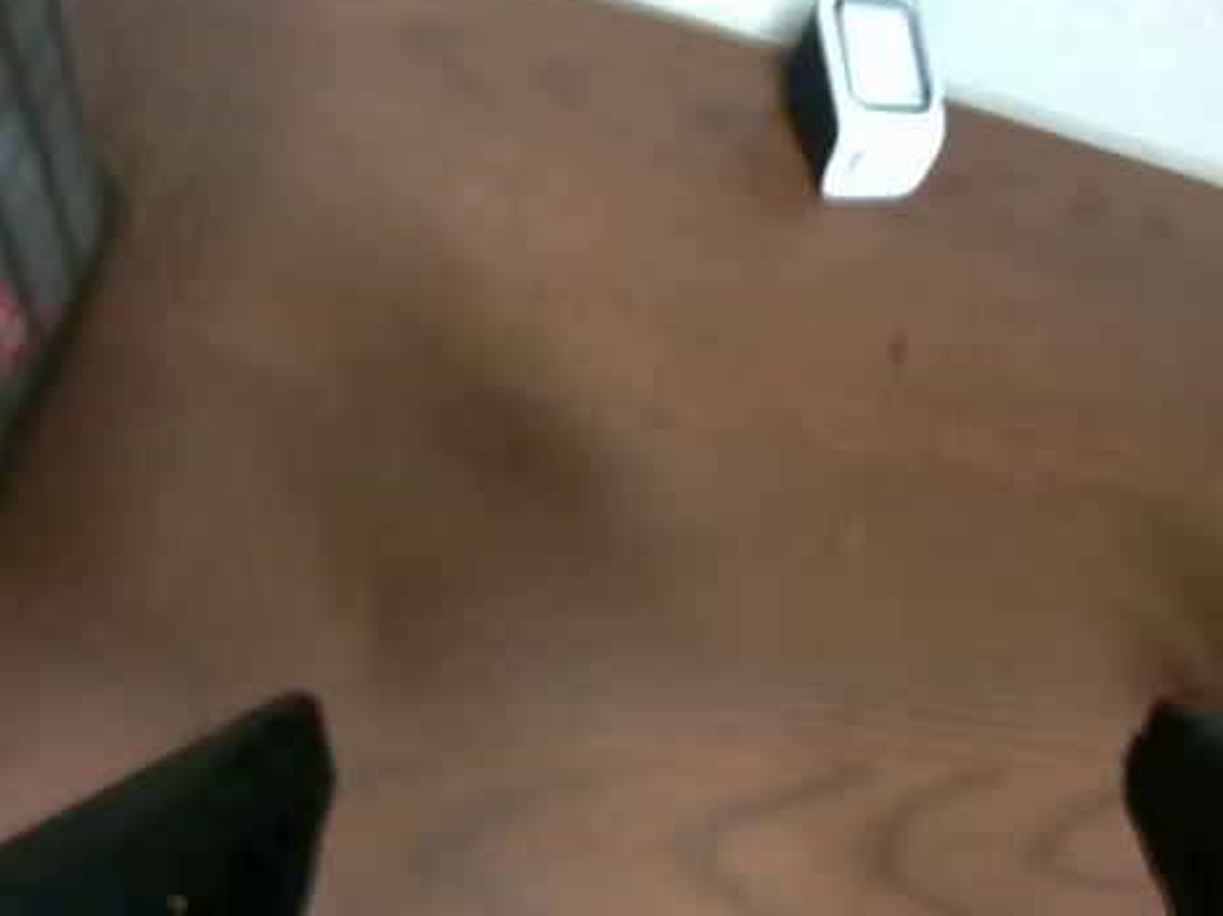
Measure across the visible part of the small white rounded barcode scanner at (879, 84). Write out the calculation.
True span ~ 10.3 cm
Edges: (789, 110), (932, 70)
Span in the image = sqrt((932 - 789)**2 + (110 - 70)**2) = 148 px
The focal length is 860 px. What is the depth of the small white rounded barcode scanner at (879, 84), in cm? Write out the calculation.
Distance from the camera = focal length * true span / span in the image = 860 * 10.3 / 148 = 59.9 cm
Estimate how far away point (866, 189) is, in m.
0.61
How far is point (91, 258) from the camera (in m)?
0.41
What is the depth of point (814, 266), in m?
0.58
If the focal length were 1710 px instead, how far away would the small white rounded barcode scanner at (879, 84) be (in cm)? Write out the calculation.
Distance from the camera = focal length * true span / span in the image = 1710 * 10.3 / 148 = 119.0 cm
